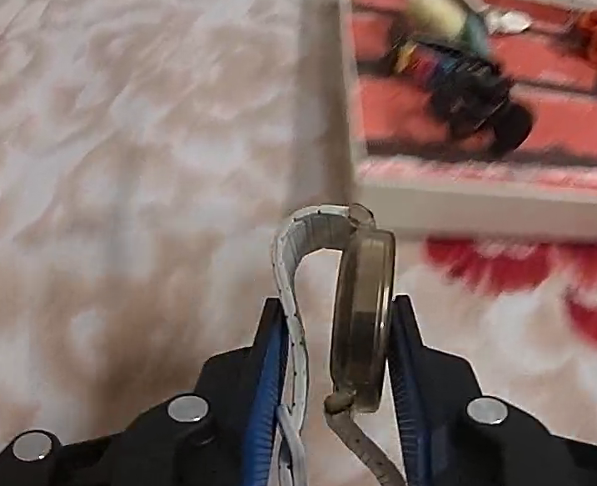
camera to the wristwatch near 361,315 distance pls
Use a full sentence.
Seen from the camera, the wristwatch near 361,315 lies at a depth of 10.3cm.
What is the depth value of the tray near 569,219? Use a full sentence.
The estimated depth of the tray near 569,219 from the camera is 21.6cm.
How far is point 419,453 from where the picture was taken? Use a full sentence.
The image puts point 419,453 at a depth of 7.3cm.
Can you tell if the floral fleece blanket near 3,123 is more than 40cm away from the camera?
no
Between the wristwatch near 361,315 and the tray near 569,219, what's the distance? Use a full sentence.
The distance separating the wristwatch near 361,315 and the tray near 569,219 is roughly 16.2cm.
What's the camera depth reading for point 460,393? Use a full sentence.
The camera sees point 460,393 at a depth of 8.1cm.
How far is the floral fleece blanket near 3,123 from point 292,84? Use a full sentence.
The segment joining the floral fleece blanket near 3,123 and point 292,84 has a length of 17.8cm.
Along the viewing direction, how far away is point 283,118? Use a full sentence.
The depth at point 283,118 is 27.8cm.
